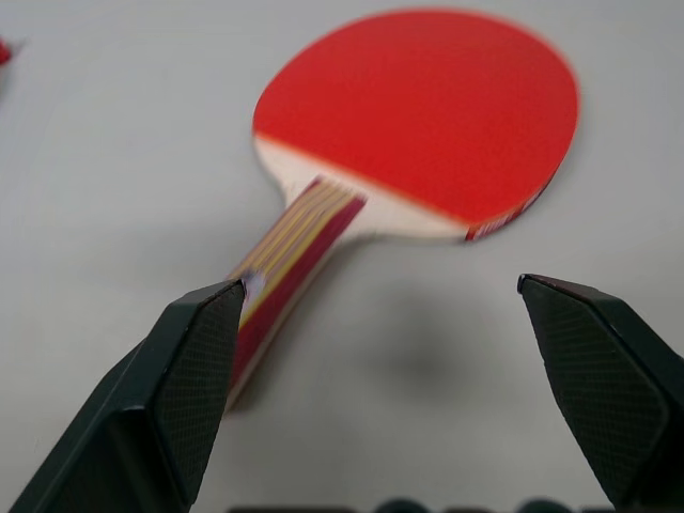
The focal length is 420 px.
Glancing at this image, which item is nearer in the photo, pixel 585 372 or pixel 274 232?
pixel 585 372

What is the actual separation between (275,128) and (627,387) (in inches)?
7.11

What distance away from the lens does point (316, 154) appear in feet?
0.64

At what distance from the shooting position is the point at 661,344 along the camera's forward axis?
6.7 centimetres

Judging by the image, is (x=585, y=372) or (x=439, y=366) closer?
(x=585, y=372)

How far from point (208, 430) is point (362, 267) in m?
0.11

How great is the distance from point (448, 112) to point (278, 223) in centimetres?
10.0

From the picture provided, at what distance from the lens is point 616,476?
6.9 cm

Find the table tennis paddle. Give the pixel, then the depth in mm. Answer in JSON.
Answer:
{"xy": [417, 107], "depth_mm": 206}

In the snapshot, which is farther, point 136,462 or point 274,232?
point 274,232

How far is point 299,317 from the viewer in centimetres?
16.3

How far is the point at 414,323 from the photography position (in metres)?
0.16

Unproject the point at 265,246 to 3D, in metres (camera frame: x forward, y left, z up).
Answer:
(0.165, 0.028, 0.004)

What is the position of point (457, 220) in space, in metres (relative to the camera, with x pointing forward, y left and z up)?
(0.168, -0.049, 0.014)

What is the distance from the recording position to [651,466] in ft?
0.20

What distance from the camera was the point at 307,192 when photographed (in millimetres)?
180

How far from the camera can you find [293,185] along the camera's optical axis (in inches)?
7.39

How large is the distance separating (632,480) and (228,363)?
0.07m
